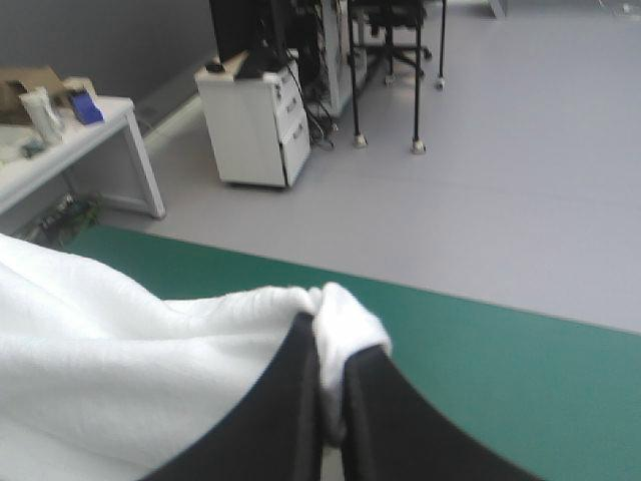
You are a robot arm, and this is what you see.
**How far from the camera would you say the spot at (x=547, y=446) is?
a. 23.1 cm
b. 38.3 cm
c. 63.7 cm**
c

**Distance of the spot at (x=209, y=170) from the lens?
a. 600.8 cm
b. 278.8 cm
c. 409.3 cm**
b

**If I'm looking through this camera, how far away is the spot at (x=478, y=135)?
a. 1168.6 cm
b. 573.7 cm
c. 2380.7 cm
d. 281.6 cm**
d

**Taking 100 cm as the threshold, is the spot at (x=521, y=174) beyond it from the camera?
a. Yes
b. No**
a

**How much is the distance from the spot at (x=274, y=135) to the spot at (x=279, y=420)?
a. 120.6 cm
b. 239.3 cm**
b

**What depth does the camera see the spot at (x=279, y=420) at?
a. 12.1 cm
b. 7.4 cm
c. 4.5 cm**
b

